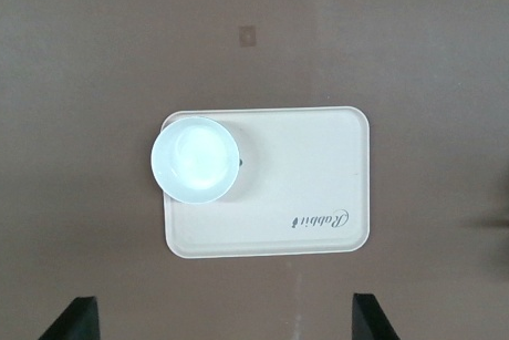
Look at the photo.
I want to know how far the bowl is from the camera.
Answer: Roughly 61.7 cm.
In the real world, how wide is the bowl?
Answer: Roughly 11.8 cm.
